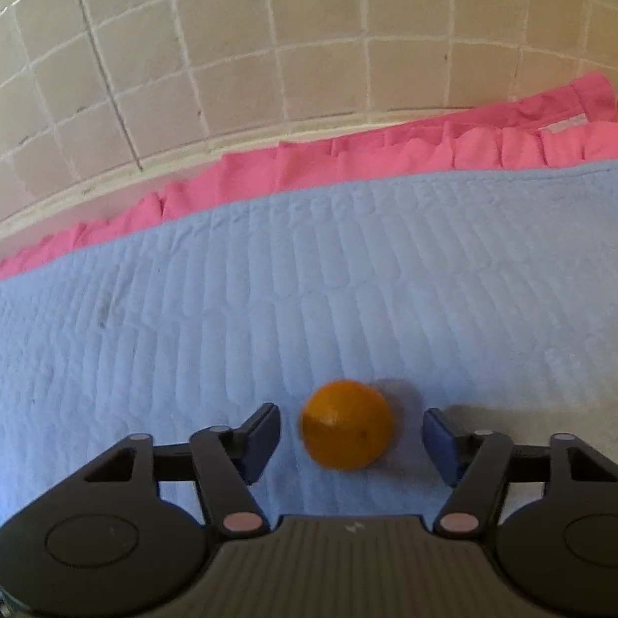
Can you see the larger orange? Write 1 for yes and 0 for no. 1
